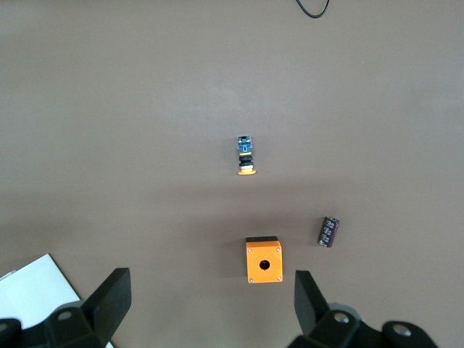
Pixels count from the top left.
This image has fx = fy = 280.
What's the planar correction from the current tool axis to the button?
40 mm to the right and 52 mm up to line up with the button.
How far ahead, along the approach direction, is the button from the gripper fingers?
About 416 mm, forward only.
